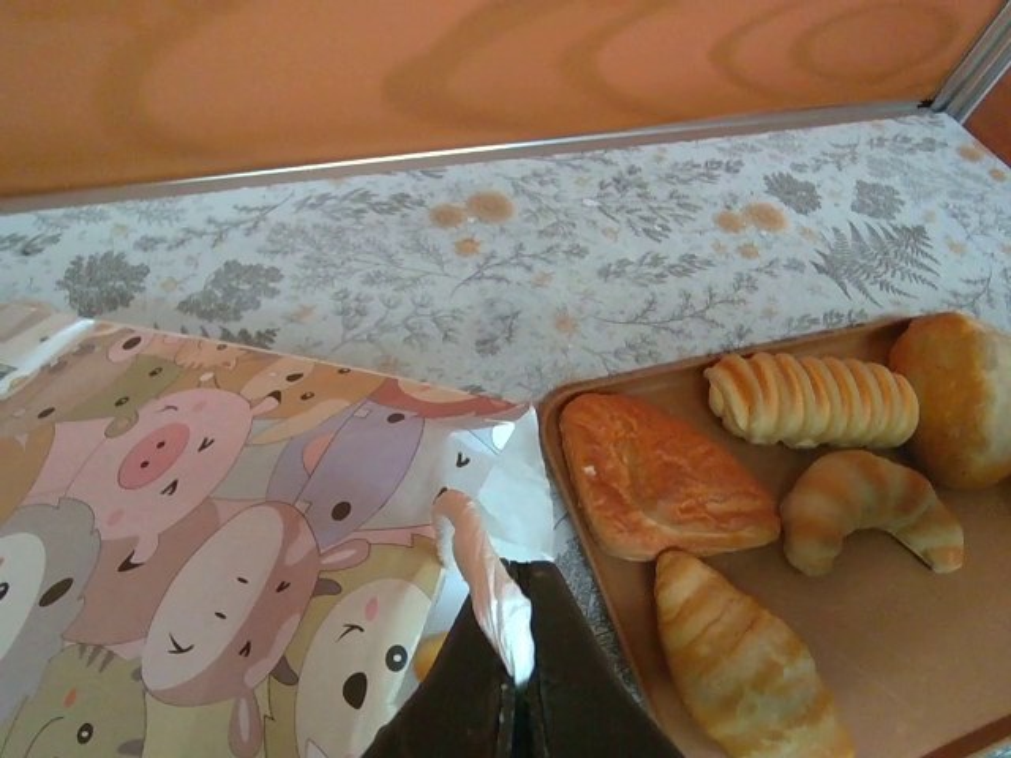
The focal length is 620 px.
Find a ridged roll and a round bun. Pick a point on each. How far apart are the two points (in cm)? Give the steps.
Ridged roll: at (809, 400), depth: about 40.3 cm
Round bun: at (956, 397), depth: about 41.2 cm
Gap in the image plane: about 10.5 cm
Depth gap = 41.2 - 40.3 = 0.9 cm
Straight-line distance = sqrt(gap in the image plane^2 + depth gap^2) = sqrt(10.5^2 + 0.9^2) = 10.5 cm
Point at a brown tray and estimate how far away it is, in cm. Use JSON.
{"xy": [924, 634], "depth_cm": 36.4}
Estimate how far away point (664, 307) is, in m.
0.494
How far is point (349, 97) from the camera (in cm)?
52.6
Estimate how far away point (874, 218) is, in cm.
59.6
